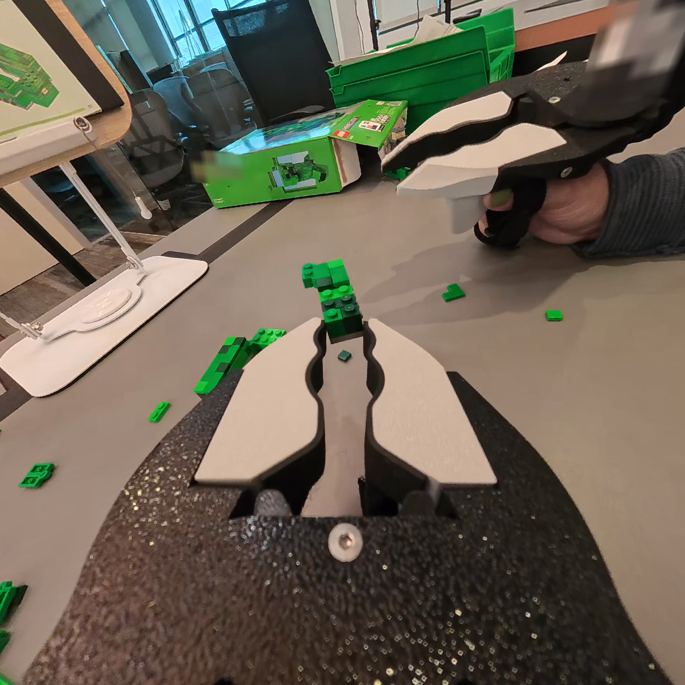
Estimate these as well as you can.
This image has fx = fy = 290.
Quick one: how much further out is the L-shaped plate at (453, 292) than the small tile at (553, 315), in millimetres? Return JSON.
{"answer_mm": 39}
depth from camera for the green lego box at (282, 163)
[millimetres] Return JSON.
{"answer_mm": 445}
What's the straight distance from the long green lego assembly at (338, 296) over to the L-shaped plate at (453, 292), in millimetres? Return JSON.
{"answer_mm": 138}
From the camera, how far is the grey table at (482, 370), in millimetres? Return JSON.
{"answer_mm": 184}
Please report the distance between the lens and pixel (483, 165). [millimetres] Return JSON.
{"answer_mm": 162}
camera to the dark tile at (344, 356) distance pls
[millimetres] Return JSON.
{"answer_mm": 215}
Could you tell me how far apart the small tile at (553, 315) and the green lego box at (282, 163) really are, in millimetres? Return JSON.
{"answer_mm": 431}
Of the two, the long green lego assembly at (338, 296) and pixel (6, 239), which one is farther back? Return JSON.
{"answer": "pixel (6, 239)"}
